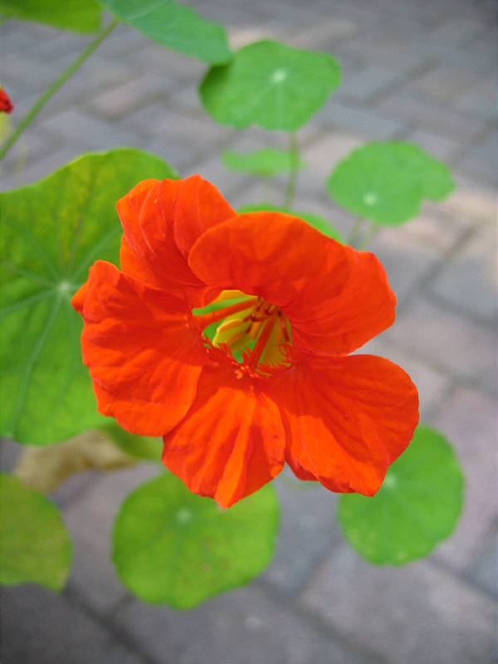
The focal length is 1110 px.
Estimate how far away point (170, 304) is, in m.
0.179
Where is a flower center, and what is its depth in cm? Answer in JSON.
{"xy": [246, 328], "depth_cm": 19.8}
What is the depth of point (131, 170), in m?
0.222
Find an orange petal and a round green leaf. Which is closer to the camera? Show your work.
Orange petal: pixel (300, 279), depth: about 16.2 cm
Round green leaf: pixel (190, 541), depth: about 26.8 cm
Compare the depths: 16.2 < 26.8
Closer to the camera: orange petal
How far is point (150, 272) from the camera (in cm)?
17.6
